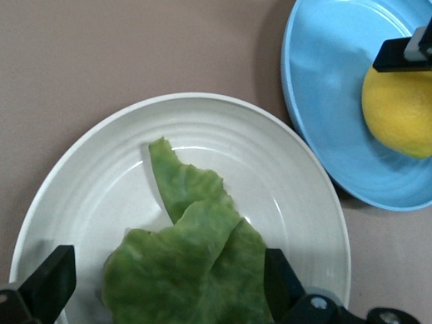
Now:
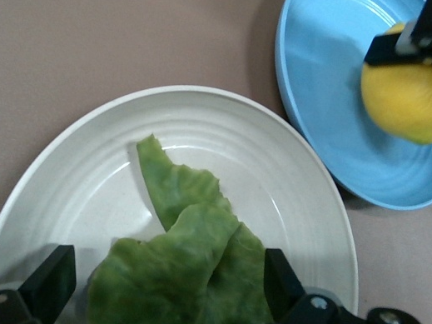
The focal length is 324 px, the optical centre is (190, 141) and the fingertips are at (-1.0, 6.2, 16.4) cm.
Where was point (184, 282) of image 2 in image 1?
[188, 270]
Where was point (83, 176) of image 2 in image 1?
[101, 173]
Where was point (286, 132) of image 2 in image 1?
[288, 135]
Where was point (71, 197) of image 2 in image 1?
[90, 191]
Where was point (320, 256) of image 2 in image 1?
[317, 251]
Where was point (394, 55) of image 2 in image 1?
[403, 61]
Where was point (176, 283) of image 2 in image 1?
[181, 270]
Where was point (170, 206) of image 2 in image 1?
[177, 201]
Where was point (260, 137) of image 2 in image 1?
[264, 140]
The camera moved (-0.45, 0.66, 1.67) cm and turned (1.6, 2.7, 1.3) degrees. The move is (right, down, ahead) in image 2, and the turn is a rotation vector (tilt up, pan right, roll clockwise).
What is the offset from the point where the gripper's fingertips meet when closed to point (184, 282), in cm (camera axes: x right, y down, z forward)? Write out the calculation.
Match in image 1: (188, 270)
Lens distortion: small
Corrected for the turn = (188, 270) rotated by (-1.6, -2.7, -1.3) degrees = (176, 281)
Shift in x = 176 - 184 = -8 px, too small to triangulate
Estimated depth ~ 15.4 cm
Right of the camera = (x - centre x) * depth / focal length = (184 - 190) * 15.4 / 324 = -0.3 cm
Down from the camera = (y - centre y) * depth / focal length = (282 - 141) * 15.4 / 324 = 6.7 cm
Offset = (right, down, depth) - fingertips = (-0.3, 6.7, 15.4) - (-1.0, 6.2, 16.4) = (0.7, 0.5, -1.0) cm
Between the fingers? yes
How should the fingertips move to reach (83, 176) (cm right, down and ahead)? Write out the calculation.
Match in image 1: (101, 173)
Lens distortion: small
Corrected for the turn = (101, 173) rotated by (-1.6, -2.7, -1.3) degrees = (85, 185)
Shift in y = 185 - 176 = 9 px, too small to triangulate
Estimated depth ~ 15.8 cm
Right of the camera = (x - centre x) * depth / focal length = (83 - 190) * 15.8 / 324 = -5.2 cm
Down from the camera = (y - centre y) * depth / focal length = (176 - 141) * 15.8 / 324 = 1.7 cm
Offset = (right, down, depth) - fingertips = (-5.2, 1.7, 15.8) - (-1.0, 6.2, 16.4) = (-4.2, -4.5, -0.6) cm
Between the fingers? no
